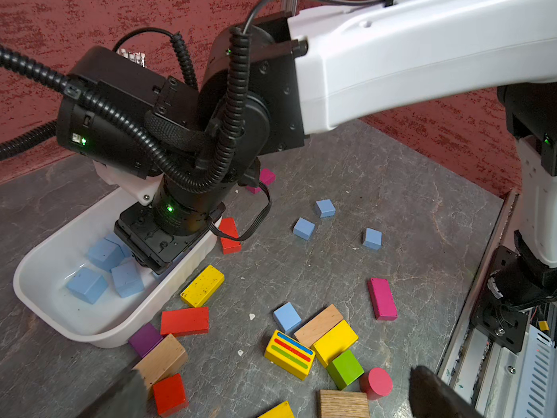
Operator: How far does the arm still need to advance before the fingertips are even with the red block at [169, 394]? I need it in cm. Digits only.
Robot: 12.1
Operator: how much to nudge the hand left or right for the red block at [169, 394]
I need it in cm. Digits only. Count right as positive.
Robot: -11.6
Operator: Along the gripper's own up/down axis, how far is the red block at [169, 394] from the gripper's pointing line? I need it in cm. Digits only. Positive means up.
Robot: -19.4
